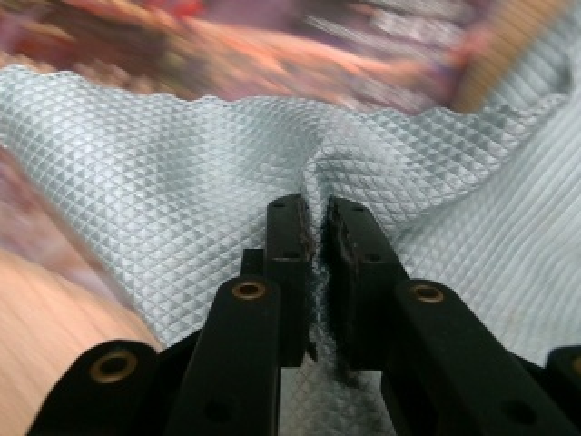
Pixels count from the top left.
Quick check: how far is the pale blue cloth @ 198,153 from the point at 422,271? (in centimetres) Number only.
6.5

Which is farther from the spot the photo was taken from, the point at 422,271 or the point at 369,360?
point at 422,271

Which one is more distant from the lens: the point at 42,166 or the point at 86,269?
point at 86,269

